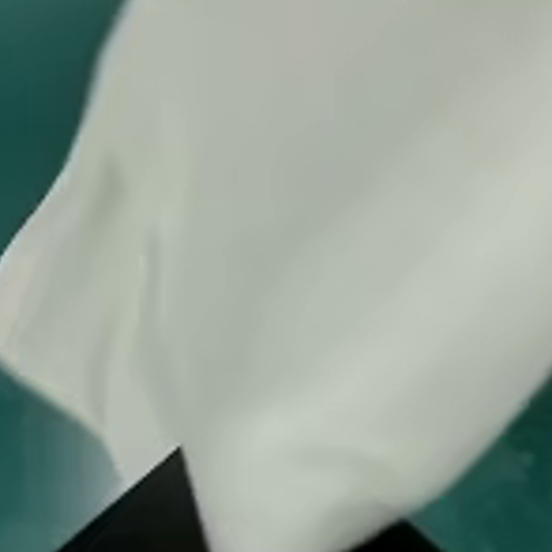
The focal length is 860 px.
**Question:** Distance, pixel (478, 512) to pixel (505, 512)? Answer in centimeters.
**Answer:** 1.0

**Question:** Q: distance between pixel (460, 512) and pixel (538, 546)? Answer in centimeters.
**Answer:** 3.3

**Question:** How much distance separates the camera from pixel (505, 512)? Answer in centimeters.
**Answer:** 36.1

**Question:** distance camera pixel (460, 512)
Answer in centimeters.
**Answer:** 36.4

